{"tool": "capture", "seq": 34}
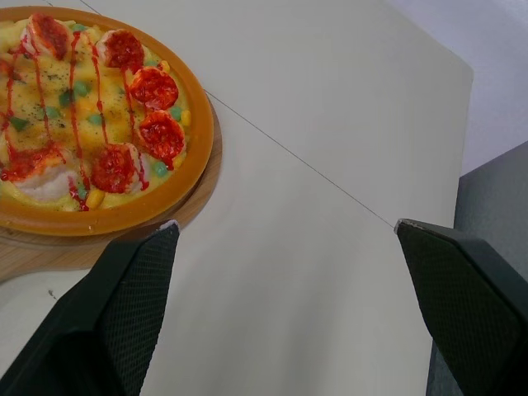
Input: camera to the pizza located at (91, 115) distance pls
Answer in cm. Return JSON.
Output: {"estimate_cm": 20.1}
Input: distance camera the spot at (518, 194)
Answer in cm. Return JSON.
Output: {"estimate_cm": 37.0}
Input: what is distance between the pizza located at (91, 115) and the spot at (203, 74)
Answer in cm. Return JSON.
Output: {"estimate_cm": 12.9}
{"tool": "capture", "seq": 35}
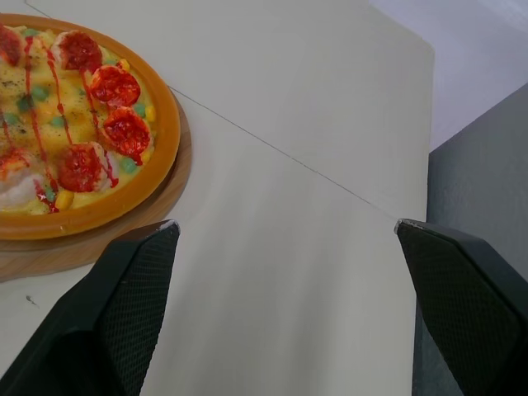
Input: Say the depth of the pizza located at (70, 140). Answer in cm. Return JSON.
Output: {"estimate_cm": 19.6}
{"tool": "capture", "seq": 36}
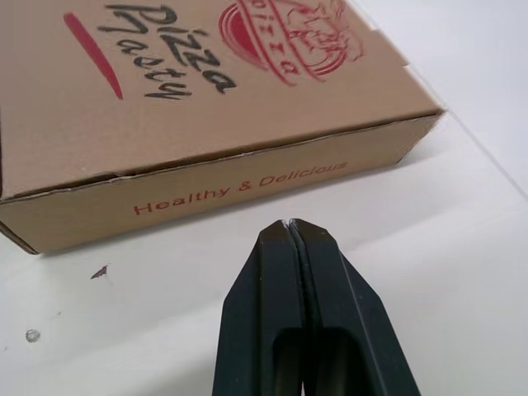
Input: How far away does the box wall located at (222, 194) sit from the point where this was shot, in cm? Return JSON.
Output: {"estimate_cm": 14.3}
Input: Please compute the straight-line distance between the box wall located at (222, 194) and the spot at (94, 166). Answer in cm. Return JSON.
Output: {"estimate_cm": 5.4}
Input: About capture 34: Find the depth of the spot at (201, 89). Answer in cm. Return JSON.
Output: {"estimate_cm": 24.7}
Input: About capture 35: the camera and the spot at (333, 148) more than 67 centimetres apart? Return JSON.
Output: {"estimate": false}
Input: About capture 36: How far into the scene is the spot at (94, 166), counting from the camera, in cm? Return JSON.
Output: {"estimate_cm": 10.6}
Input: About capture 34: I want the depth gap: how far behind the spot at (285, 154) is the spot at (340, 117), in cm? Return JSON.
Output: {"estimate_cm": 6.0}
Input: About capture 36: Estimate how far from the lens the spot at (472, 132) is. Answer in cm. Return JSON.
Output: {"estimate_cm": 21.7}
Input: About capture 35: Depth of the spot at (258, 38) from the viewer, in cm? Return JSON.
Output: {"estimate_cm": 38.4}
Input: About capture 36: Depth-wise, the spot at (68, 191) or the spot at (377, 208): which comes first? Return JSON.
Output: {"estimate": "spot at (68, 191)"}
